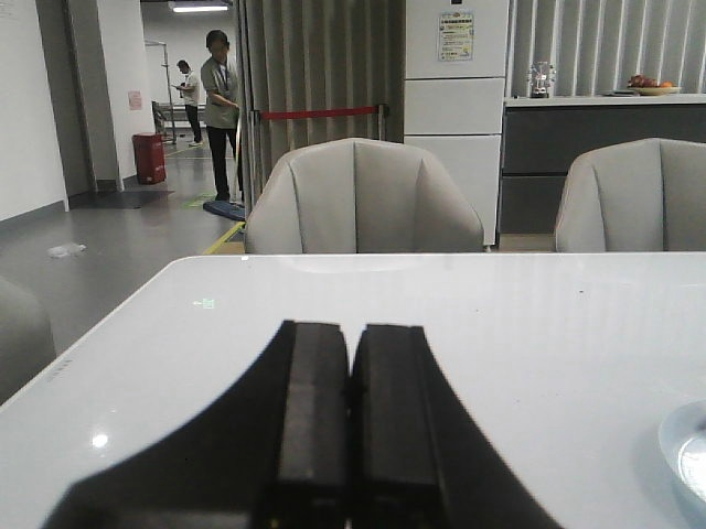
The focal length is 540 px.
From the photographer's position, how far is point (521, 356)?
56.9 cm

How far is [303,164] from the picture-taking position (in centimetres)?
119.2

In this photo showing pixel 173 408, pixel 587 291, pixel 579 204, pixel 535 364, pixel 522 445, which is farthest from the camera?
pixel 579 204

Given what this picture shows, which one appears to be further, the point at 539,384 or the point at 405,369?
the point at 539,384

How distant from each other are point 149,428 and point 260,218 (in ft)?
2.185

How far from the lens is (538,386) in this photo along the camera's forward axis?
511 millimetres

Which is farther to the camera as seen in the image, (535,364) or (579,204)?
(579,204)

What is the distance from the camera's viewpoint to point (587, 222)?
3.413ft

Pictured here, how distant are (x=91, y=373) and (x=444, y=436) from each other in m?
0.557

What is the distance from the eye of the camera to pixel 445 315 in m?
0.673

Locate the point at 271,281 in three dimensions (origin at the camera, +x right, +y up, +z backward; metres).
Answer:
(-0.122, -0.062, -0.805)

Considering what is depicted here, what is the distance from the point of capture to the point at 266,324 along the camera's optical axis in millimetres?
658

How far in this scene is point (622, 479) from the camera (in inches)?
15.32

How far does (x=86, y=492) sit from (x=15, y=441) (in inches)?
18.51

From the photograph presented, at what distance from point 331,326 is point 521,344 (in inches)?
20.53

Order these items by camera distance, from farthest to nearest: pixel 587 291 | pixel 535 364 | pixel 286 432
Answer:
pixel 587 291, pixel 535 364, pixel 286 432

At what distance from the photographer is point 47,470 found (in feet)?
1.345

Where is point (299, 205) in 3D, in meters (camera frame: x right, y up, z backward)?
(-0.118, 0.075, -1.175)

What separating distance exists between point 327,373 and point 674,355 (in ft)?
1.910

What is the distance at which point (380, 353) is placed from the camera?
0.342ft

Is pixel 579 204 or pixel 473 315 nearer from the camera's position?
pixel 473 315

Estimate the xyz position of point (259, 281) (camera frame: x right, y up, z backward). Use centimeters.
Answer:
(-14.0, -6.2, -80.6)

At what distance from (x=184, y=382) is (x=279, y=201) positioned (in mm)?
645
